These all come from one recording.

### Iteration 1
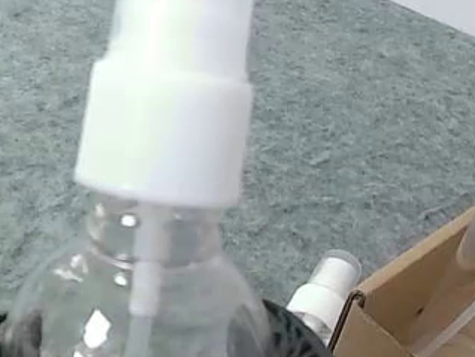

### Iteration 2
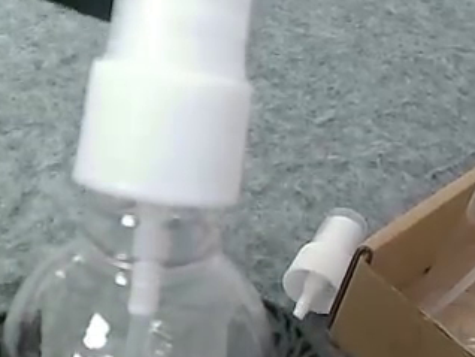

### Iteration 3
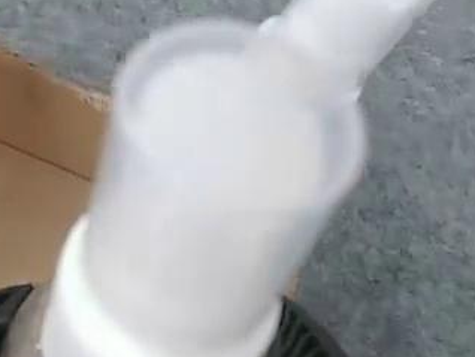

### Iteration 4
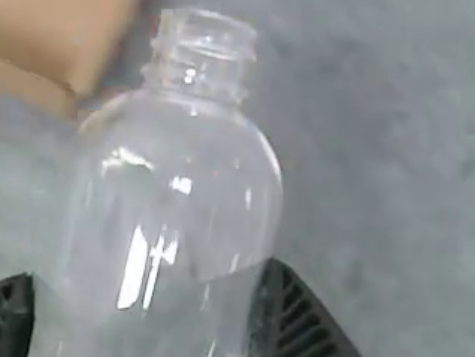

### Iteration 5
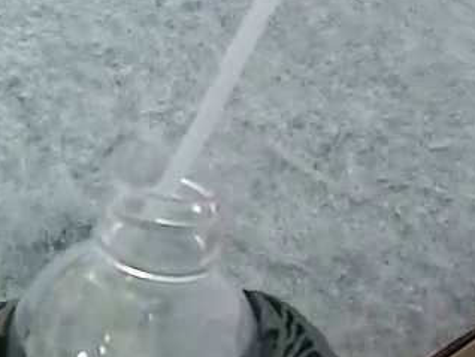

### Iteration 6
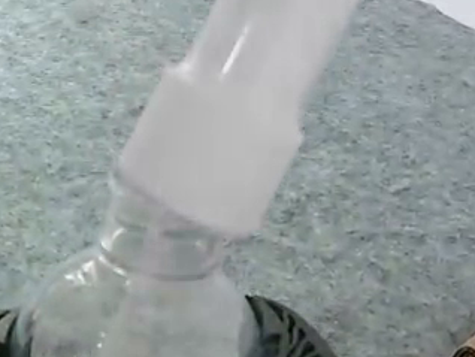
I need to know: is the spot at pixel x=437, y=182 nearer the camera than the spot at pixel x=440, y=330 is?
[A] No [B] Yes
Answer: A
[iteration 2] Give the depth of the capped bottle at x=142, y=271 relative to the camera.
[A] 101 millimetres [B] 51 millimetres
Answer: A
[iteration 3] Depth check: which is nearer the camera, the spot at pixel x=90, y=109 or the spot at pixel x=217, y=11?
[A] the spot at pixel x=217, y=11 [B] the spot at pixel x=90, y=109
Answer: B
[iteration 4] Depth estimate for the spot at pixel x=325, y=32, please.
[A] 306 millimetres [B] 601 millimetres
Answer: A
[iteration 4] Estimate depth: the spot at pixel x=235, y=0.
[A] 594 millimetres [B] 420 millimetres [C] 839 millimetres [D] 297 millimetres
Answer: D
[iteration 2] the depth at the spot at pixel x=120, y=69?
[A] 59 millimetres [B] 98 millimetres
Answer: B
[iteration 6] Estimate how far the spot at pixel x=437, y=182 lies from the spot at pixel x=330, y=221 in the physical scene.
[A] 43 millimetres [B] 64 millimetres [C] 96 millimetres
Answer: B
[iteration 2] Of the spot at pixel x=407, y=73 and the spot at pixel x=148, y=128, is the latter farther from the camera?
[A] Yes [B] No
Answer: B
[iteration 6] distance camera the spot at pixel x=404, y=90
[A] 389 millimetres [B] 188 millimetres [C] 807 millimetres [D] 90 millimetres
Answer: A
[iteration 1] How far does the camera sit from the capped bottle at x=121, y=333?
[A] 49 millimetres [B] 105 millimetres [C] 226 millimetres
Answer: B
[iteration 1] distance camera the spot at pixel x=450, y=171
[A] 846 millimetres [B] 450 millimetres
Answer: B
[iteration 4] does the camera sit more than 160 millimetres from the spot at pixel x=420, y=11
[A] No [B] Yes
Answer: B
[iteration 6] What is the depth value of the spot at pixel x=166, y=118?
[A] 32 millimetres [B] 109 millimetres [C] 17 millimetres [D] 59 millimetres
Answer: B
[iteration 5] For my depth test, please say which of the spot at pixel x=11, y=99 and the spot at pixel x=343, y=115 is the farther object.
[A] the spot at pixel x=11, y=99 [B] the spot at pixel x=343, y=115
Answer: B
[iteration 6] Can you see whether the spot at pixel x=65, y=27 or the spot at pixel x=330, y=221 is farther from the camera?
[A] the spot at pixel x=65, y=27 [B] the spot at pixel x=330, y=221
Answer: A
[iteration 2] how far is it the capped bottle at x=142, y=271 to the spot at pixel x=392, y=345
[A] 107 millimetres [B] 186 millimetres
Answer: B
